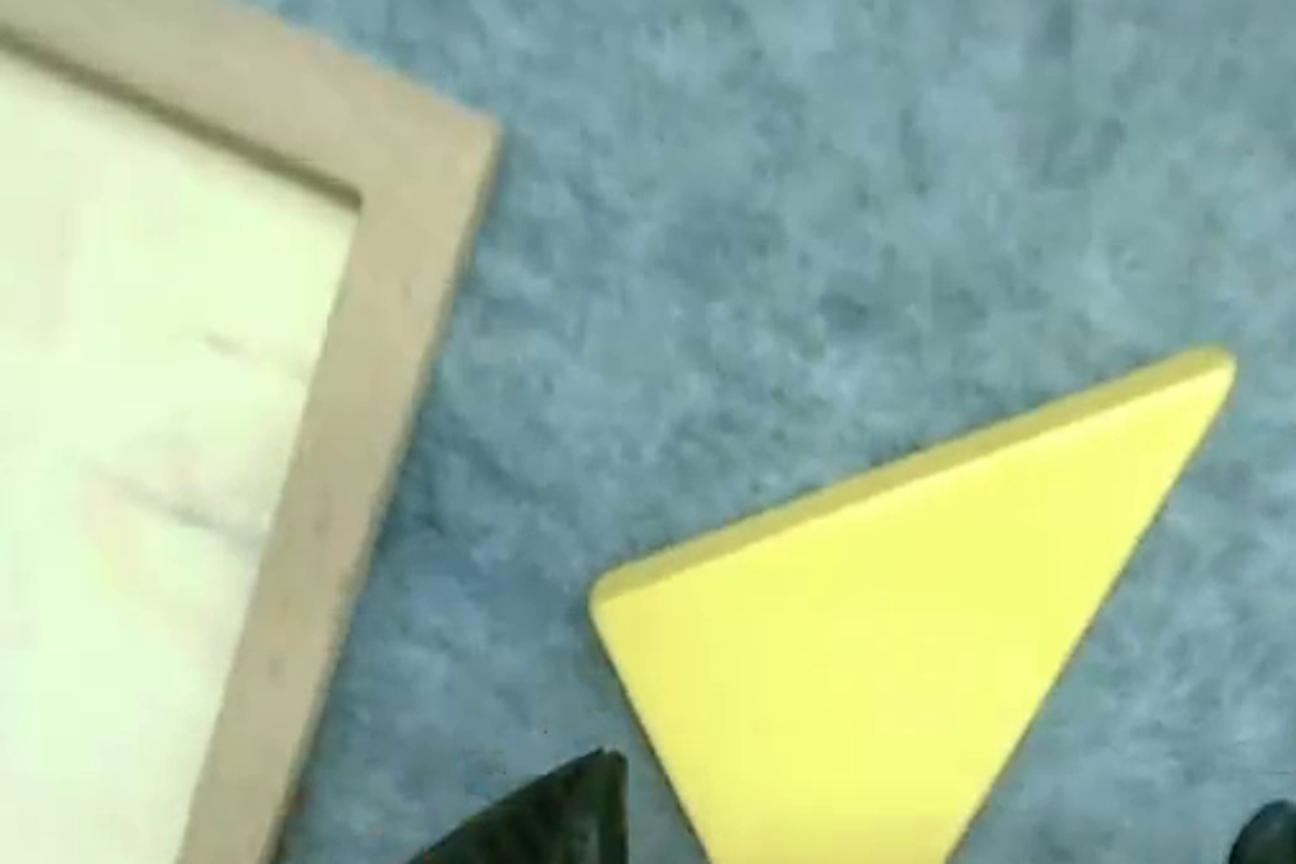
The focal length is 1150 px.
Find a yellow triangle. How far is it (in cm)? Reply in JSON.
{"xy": [837, 660], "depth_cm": 12.3}
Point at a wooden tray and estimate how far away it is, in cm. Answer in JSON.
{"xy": [162, 231], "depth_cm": 11.3}
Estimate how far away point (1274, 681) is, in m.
0.132
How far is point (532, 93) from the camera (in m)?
0.109
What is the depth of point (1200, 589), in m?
0.128
